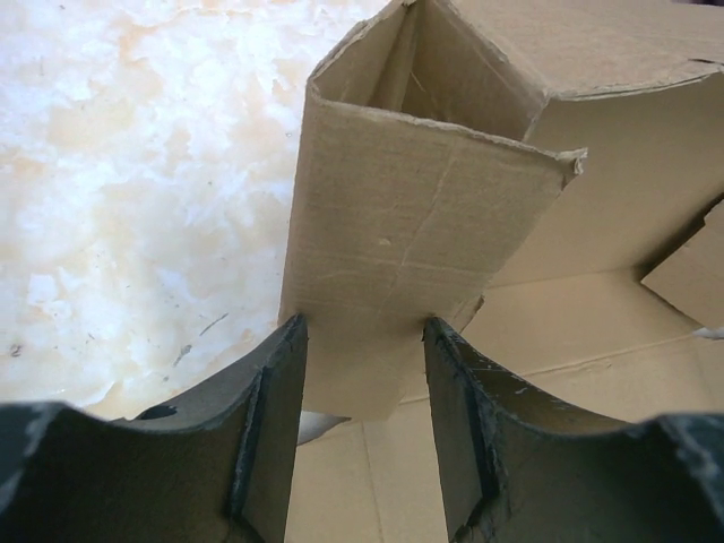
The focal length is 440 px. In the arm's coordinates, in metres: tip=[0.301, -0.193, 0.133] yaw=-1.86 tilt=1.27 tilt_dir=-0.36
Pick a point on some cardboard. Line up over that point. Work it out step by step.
Cardboard: at (687, 279)
Going straight down, the gripper lands at: (369, 330)
Gap right in the picture ≈ 0.238 m
Gap up in the picture ≈ 0.069 m
Picture right, in the arm's axes = (cos(yaw), sin(yaw)) = (cos(-1.86), sin(-1.86)) = (-0.285, -0.958)
Picture up, in the arm's axes = (-sin(yaw), cos(yaw)) = (0.958, -0.285)
Move = gap right * picture right + gap up * picture up = 0.238 * (-0.285, -0.958) + 0.069 * (0.958, -0.285) = (-0.002, -0.248) m
New position = tip + move = (0.301, -0.193) + (-0.002, -0.248) = (0.299, -0.441) m
Length of the move = sqrt((-0.002)^2 + (-0.248)^2) = 0.248 m
Already lined up (within 0.02 m)? 0.248 >= 0.02, so no
